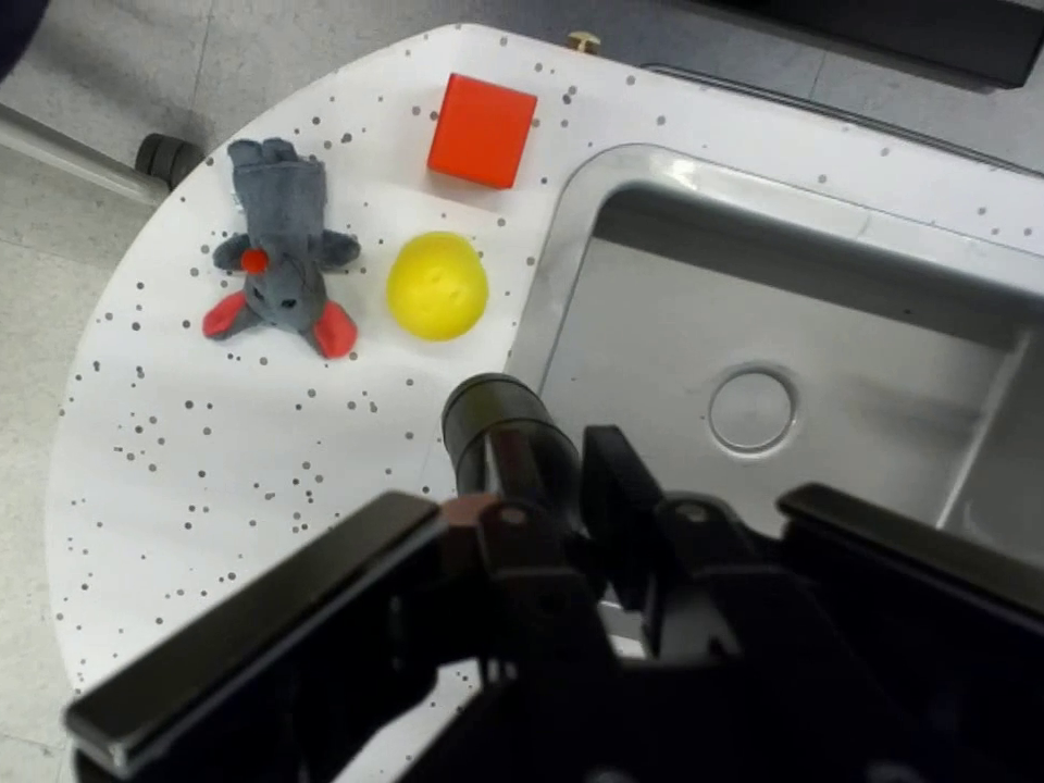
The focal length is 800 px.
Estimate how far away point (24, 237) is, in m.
0.82
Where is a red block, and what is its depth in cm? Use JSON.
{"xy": [483, 132], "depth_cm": 25.2}
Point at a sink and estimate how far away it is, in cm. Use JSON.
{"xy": [747, 183], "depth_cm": 27.9}
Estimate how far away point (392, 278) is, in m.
0.25
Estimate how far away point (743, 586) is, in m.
0.10
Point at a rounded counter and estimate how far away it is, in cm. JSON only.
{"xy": [204, 469], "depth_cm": 30.6}
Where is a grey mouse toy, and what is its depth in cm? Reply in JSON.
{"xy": [284, 248], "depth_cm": 25.0}
